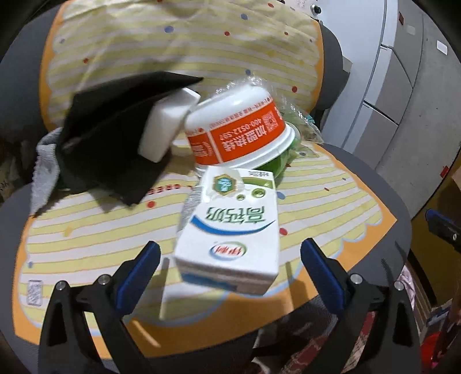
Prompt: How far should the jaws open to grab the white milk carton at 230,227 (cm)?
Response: Approx. 6.9 cm

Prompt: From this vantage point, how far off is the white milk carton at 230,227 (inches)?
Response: Approx. 4.8 in

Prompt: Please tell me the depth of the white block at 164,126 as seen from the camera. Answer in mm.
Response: Approx. 166 mm

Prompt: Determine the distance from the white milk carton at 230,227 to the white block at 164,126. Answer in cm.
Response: Approx. 12.3 cm

